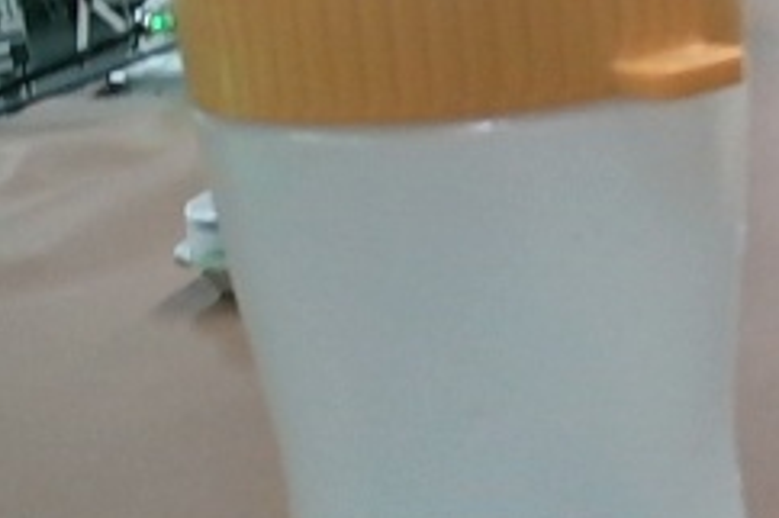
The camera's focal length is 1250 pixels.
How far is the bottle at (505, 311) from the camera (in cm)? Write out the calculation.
Physical size: about 4.4 cm
Opposite edges: (248, 335), (738, 291)
Apparent size = sqrt((738 - 248)^2 + (335 - 291)^2) = 492 px
Depth = focal length * physical size / apparent size = 1250 * 4.4 / 492 = 11.2 cm
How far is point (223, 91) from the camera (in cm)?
10.2
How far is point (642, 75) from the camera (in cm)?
9.5
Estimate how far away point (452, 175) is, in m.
0.096
